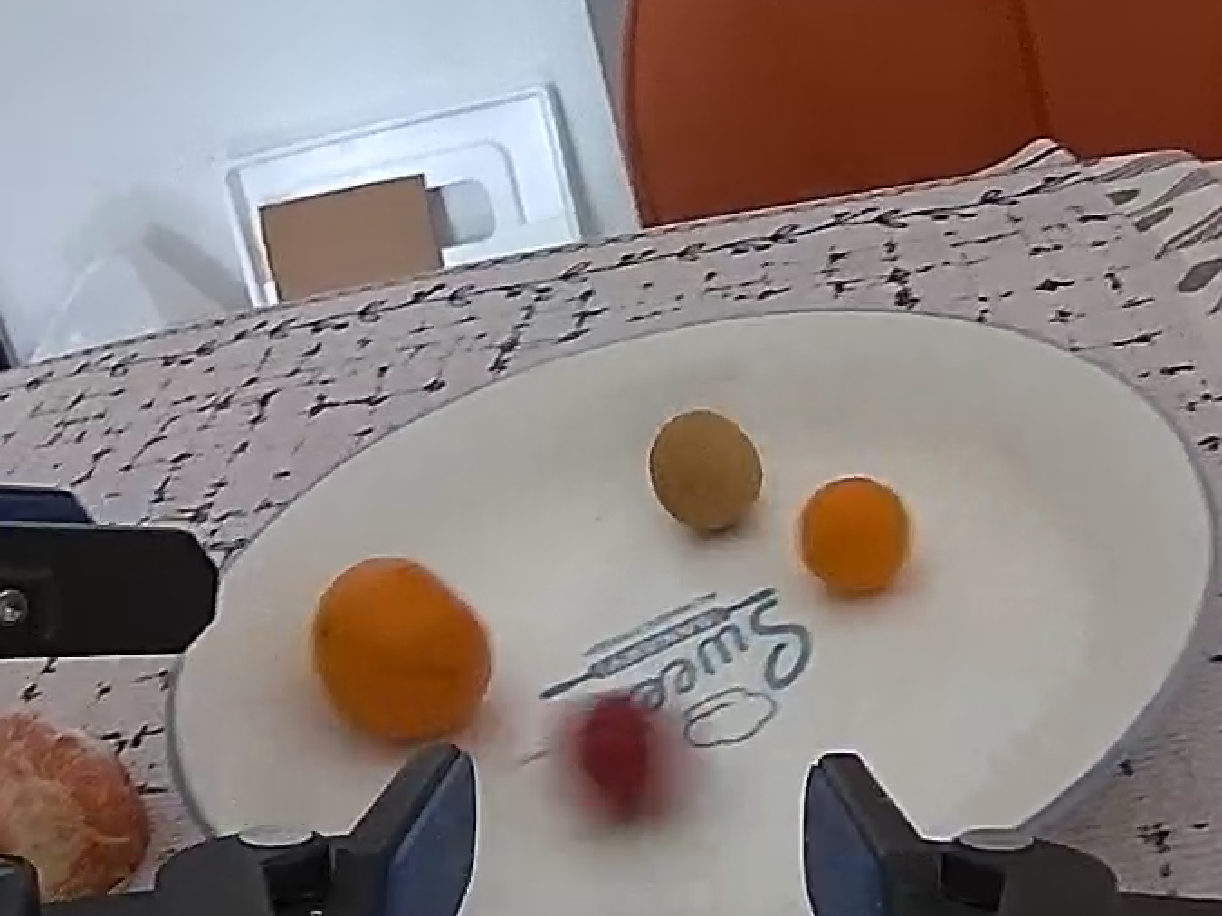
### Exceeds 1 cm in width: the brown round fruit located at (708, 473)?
Yes.

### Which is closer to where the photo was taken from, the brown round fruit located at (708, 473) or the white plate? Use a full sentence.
Out of the brown round fruit located at (708, 473) and the white plate, closest to the camera is the white plate.

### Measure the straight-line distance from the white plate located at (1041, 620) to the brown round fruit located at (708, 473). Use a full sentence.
The distance from the white plate located at (1041, 620) to the brown round fruit located at (708, 473) is 8.6 cm.

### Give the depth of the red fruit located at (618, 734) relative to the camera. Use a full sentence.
The red fruit located at (618, 734) has a depth from the camera of 26.3 cm.

